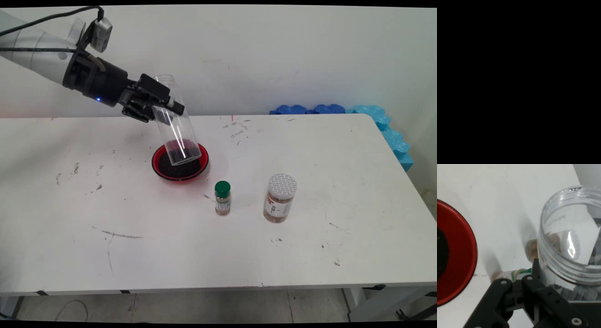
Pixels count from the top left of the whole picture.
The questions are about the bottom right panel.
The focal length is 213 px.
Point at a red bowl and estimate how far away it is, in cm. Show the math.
Pixel: (463, 261)
Endpoints: (451, 206), (451, 299)
Size in pixels = 299 - 206 = 93 px
Actual size ≈ 13.9 cm
Distance from the camera = focal length × actual size / size in pixels = 213 × 13.9 / 93 = 31.8 cm
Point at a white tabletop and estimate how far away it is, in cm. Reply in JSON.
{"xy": [506, 204], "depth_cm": 50.5}
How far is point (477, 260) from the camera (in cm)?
42.1
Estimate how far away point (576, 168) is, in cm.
103.2
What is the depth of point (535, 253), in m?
0.510
